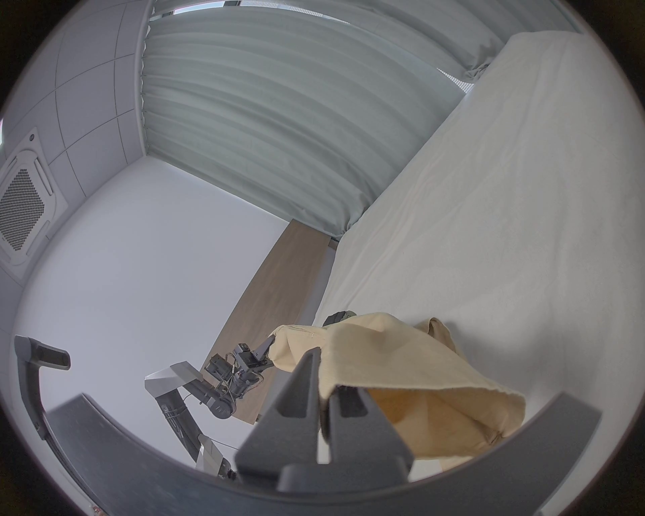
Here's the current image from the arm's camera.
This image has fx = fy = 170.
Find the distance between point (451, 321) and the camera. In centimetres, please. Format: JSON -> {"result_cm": 27.4}
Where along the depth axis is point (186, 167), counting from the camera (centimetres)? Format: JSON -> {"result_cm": 134.7}
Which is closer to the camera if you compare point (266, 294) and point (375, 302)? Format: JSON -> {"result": "point (375, 302)"}
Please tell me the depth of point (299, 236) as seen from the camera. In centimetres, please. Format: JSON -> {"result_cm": 146.7}
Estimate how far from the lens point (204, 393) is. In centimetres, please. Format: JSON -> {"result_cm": 31.3}
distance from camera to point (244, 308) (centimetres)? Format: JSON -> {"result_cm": 101.7}
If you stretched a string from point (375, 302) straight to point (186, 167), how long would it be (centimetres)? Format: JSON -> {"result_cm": 201.8}
